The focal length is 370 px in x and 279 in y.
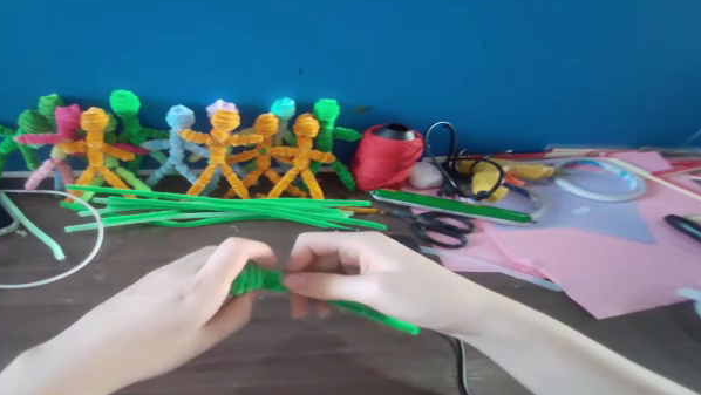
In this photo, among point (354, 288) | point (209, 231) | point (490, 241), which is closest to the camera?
point (354, 288)

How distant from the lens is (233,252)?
0.600 ft

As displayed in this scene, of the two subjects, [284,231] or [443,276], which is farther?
[284,231]

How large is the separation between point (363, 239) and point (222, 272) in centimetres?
8.7

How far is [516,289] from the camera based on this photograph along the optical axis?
380 mm

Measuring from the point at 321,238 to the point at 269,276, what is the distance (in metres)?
0.043

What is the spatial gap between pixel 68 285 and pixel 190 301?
185 millimetres

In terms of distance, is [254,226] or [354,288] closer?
[354,288]

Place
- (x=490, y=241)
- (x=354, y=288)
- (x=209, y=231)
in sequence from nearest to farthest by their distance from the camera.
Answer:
(x=354, y=288) < (x=209, y=231) < (x=490, y=241)

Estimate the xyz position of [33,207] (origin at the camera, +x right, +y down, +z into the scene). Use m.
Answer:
(-0.324, 0.013, 0.316)

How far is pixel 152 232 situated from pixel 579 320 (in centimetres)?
38.3

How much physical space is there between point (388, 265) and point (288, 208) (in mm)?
195

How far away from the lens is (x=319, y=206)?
0.410m

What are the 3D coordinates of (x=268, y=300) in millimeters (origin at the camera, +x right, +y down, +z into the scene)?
(-47, 80, 211)

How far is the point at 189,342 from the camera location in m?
0.165

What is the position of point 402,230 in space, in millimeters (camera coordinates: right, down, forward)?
(49, 46, 414)

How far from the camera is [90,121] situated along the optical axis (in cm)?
30.6

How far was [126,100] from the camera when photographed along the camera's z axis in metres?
0.326

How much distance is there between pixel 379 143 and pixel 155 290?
31.3 centimetres

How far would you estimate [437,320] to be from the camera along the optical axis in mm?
206

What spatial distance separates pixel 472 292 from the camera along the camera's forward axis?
0.211 m

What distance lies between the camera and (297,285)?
0.699ft
